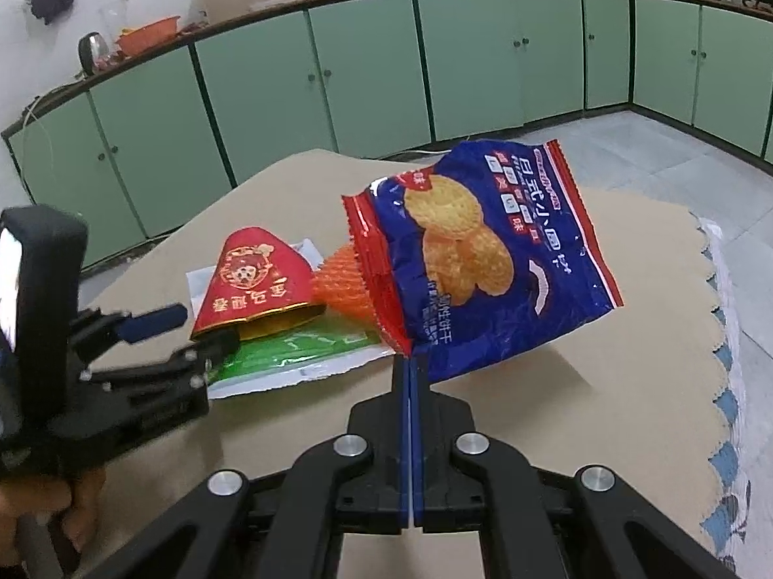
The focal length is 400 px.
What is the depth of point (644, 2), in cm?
159.8
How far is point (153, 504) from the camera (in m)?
0.168
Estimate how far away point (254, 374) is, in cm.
22.0
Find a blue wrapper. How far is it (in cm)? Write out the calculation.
Pixel: (481, 263)
Endpoints: (439, 160), (517, 353)
Size in pixels = sqrt((517 - 439)^2 + (353 - 160)^2) = 208 px
Physical size: about 7.8 cm
Depth = focal length * physical size / size in pixels = 400 * 7.8 / 208 = 15.0 cm
